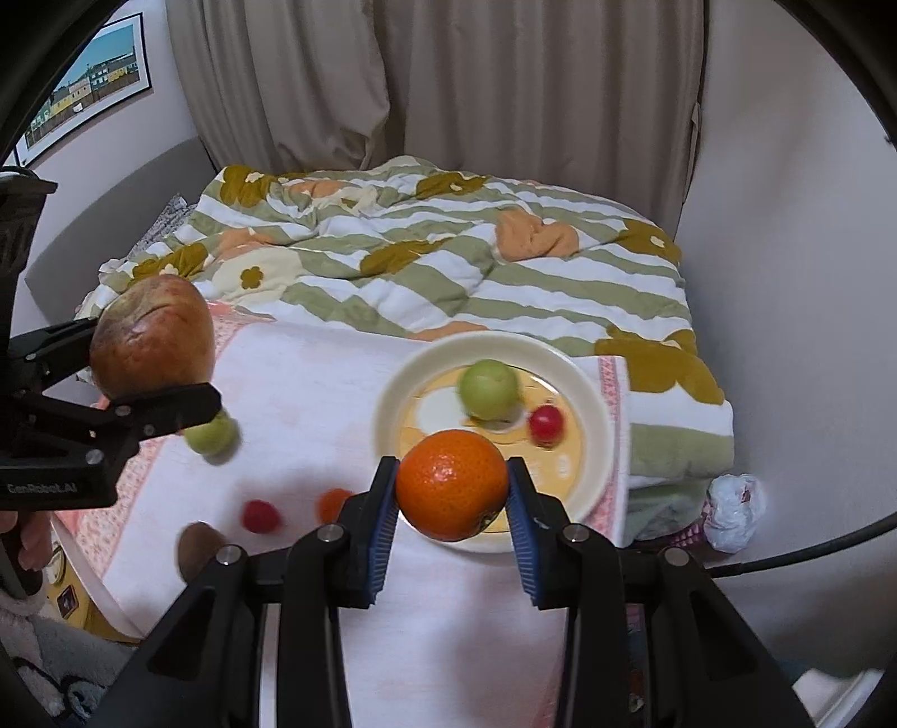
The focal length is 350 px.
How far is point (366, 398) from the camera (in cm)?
32.4
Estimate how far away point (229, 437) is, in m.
0.282
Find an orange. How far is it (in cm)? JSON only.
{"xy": [453, 476], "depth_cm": 9.5}
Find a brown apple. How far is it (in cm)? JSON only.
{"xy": [157, 352], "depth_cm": 9.6}
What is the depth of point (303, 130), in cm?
101.2
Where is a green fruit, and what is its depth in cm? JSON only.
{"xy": [487, 387], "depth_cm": 26.9}
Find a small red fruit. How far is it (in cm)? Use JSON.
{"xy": [546, 420], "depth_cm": 27.0}
